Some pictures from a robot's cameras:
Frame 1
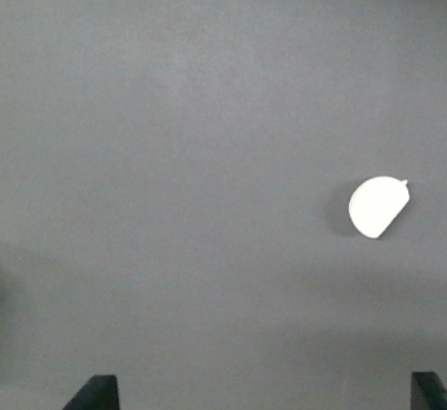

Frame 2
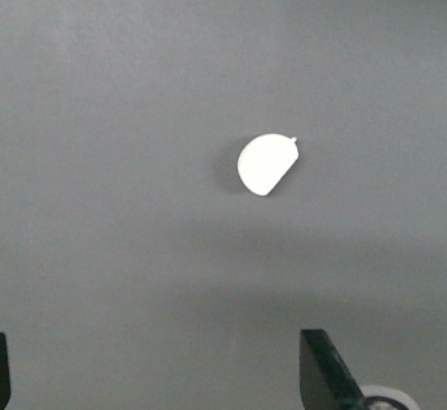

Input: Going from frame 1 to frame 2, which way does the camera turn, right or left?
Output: right
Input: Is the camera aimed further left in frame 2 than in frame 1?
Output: no
